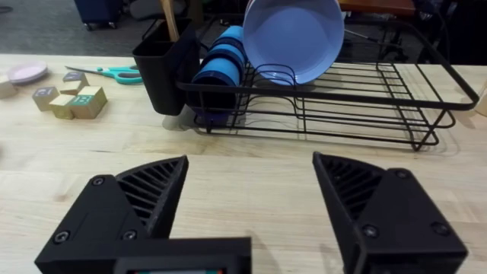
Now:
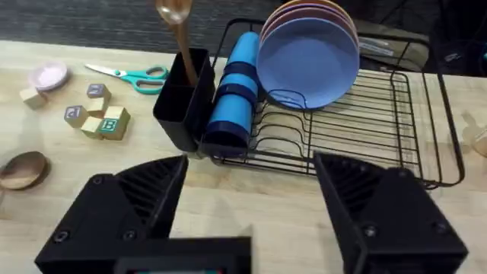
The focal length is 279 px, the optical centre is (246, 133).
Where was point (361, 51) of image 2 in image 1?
hidden
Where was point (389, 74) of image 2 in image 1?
[374, 66]
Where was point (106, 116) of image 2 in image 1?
[80, 93]
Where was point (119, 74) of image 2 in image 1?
[101, 70]
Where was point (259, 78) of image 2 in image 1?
[246, 53]
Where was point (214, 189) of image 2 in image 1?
[199, 156]
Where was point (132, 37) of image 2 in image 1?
hidden
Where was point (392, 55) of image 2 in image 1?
hidden
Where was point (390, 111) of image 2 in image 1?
[382, 89]
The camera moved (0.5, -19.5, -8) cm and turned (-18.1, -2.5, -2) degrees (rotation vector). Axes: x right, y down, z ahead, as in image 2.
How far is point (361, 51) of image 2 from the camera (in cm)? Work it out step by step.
In image 1: hidden, so can't triangulate
Depth ≈ 173.7 cm
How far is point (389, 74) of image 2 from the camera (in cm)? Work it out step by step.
In image 1: (374, 66)
Lens distortion: small
With the camera's turn undone = (374, 66) rotated by (18.1, 2.5, 2) degrees = (413, -36)
Parallax in y = -36 - 74 = -110 px
Pixels from centre = -36 - 133 = -169 px
Depth = (focal length × move down - pixels from centre × move ahead) / parallax = (279 × (-19.5) - (-169) × (-8)) / (-110) = (-5440.5 - 1352) / (-110) = -6792.5 / (-110) = 61.8 cm
